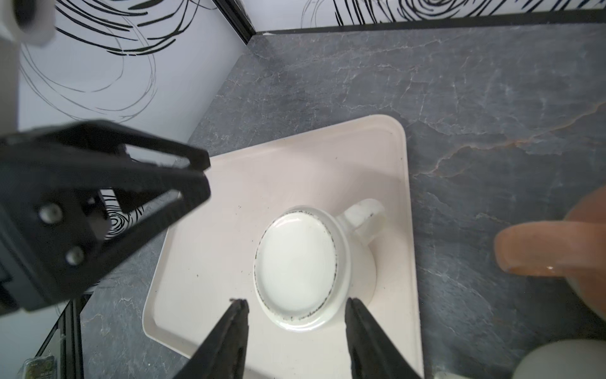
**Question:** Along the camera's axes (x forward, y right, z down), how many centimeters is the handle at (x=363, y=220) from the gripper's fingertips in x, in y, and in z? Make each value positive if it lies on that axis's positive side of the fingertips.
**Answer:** (6.2, 5.0, -2.8)

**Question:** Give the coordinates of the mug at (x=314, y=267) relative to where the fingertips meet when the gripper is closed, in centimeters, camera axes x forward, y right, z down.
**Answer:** (4.7, 1.3, -0.1)

